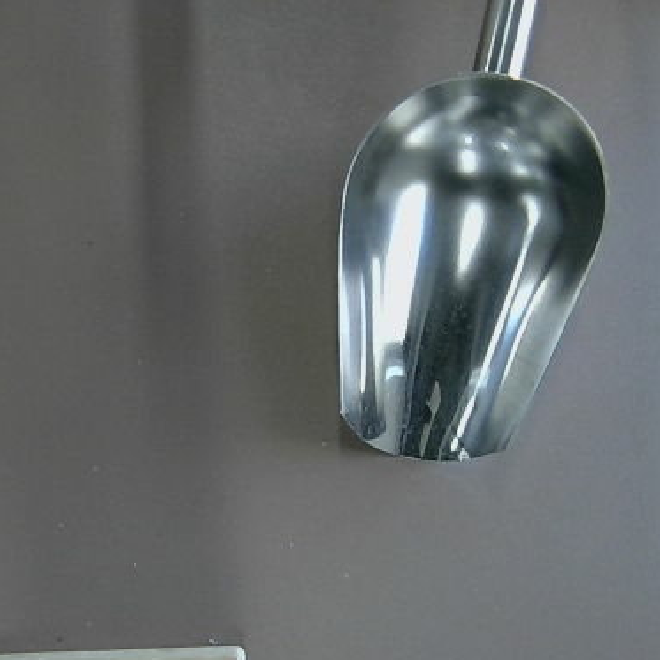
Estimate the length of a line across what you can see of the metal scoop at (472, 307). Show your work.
Actual size ≈ 14.4 cm
Edge pixels: (472, 75), (472, 455)
Size in the image = 455 - 75 = 380 px
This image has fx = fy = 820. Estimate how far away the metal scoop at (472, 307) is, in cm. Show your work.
Distance = focal length · actual size / size in the image = 820 · 14.4 / 380 = 31.1 cm
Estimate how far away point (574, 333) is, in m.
0.341
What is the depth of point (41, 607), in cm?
35.3
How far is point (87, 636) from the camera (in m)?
0.352
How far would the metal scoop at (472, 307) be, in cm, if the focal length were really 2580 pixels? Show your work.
Distance = focal length · actual size / size in the image = 2580 · 14.4 / 380 = 97.8 cm
